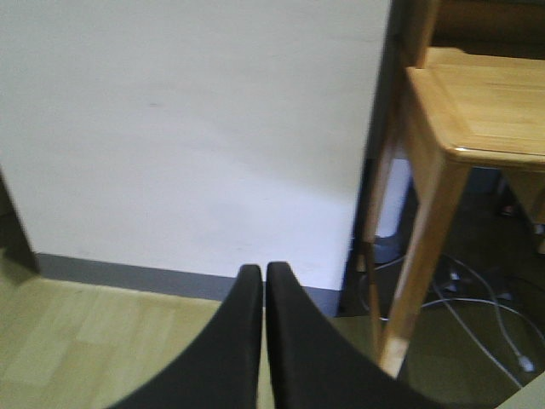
closer to camera: the spot at (x=424, y=213) or the spot at (x=15, y=77)? the spot at (x=424, y=213)
closer to camera: the spot at (x=272, y=147) or the spot at (x=415, y=78)? the spot at (x=415, y=78)
closer to camera: the spot at (x=358, y=169) or the spot at (x=153, y=357)? the spot at (x=358, y=169)
Need depth of the spot at (x=251, y=216) from the camera. I need it in centimetres. 107.1 cm
